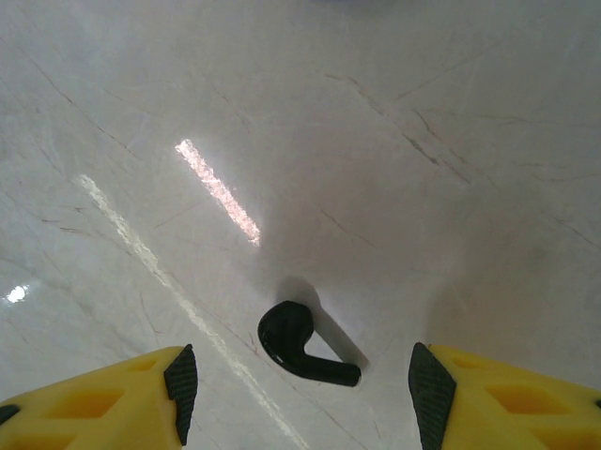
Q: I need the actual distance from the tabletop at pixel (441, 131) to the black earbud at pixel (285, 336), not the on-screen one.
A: 2.6 in
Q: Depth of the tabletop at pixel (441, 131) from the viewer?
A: 3.1 in
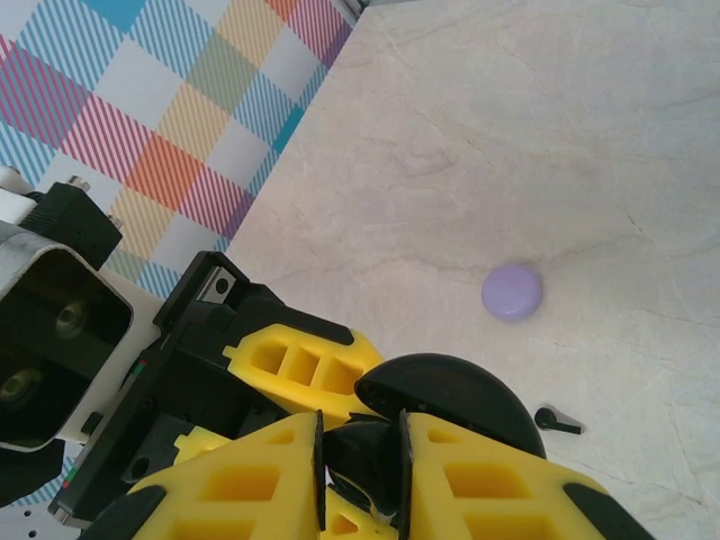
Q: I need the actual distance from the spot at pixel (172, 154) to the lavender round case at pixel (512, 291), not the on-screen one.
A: 21.0 in
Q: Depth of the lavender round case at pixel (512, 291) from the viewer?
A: 14.6 in
